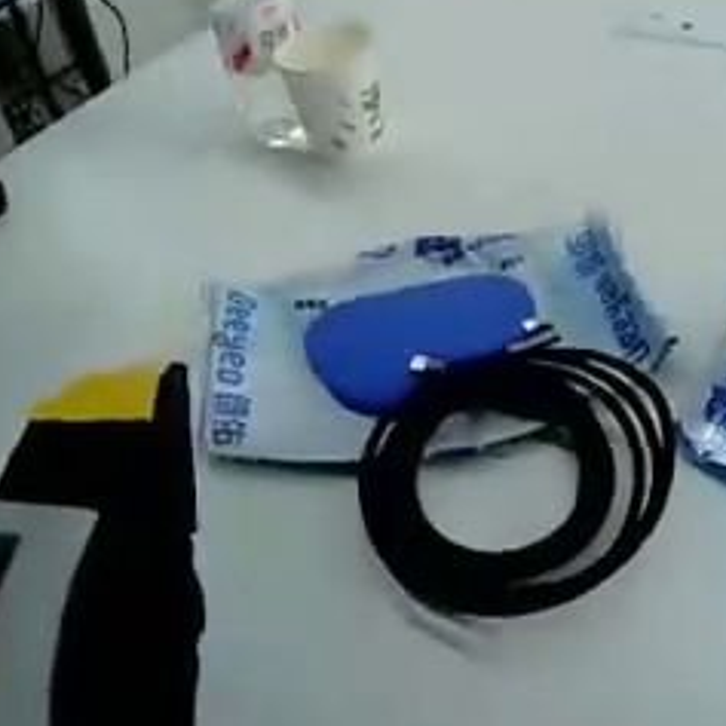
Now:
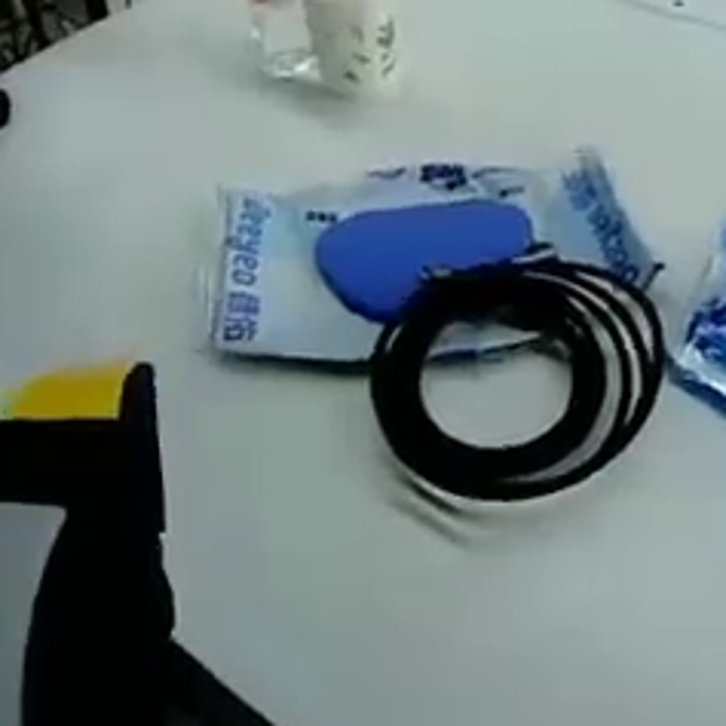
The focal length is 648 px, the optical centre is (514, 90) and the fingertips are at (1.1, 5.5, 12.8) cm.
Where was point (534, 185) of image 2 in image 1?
[536, 253]
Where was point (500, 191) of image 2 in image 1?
[500, 263]
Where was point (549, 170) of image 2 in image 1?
[552, 234]
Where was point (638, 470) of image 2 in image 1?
[656, 565]
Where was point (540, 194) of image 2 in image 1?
[542, 263]
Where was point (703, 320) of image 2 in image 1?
[722, 395]
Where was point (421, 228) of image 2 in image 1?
[414, 312]
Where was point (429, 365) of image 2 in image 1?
[425, 464]
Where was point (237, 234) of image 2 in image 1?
[223, 330]
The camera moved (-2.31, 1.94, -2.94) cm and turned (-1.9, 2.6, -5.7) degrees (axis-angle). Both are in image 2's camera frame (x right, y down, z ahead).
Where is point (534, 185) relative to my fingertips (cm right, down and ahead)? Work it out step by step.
Same point in image 1: (536, 253)
Lens distortion: small
Without the rotation = (536, 253) rotated by (1.9, -2.6, 5.7) degrees = (491, 230)
Disparity in y = 230 − 185 = 45 px
Pixels from centre = 230 − 90 = 140 px
Depth = (focal length × move down − pixels from centre × move ahead) ÷ disparity = (648 × 1.94 − 140 × (-2.94)) ÷ 45 = (1257.12 − (-411.6)) ÷ 45 = 1668.72 ÷ 45 = 37.1 cm
Right of the camera = (x − centre x) × depth ÷ focal length = (534 − 514) × 37.1 ÷ 648 = 1.1 cm
Down from the camera = (y − centre y) × depth ÷ focal length = (185 − 90) × 37.1 ÷ 648 = 5.4 cm
Offset = (right, down, depth) − fingertips = (1.1, 5.4, 37.1) − (1.1, 5.5, 12.8) = (0.0, -0.1, 24.3) cm
Would the fingertips close on that exact spot? no
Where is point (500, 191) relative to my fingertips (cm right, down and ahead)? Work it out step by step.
Same point in image 1: (500, 263)
Lens distortion: small
Without the rotation = (500, 263) rotated by (1.9, -2.6, 5.7) degrees = (455, 237)
Disparity in y = 237 − 191 = 46 px
Pixels from centre = 237 − 90 = 147 px
Depth = (focal length × move down − pixels from centre × move ahead) ÷ disparity = (648 × 1.94 − 147 × (-2.94)) ÷ 46 = (1257.12 − (-432.18)) ÷ 46 = 1689.3 ÷ 46 = 36.7 cm
Right of the camera = (x − centre x) × depth ÷ focal length = (500 − 514) × 36.7 ÷ 648 = -0.8 cm
Down from the camera = (y − centre y) × depth ÷ focal length = (191 − 90) × 36.7 ÷ 648 = 5.7 cm
Offset = (right, down, depth) − fingertips = (-0.8, 5.7, 36.7) − (1.1, 5.5, 12.8) = (-1.9, 0.2, 23.9) cm
Would the fingertips close on that exact spot? no
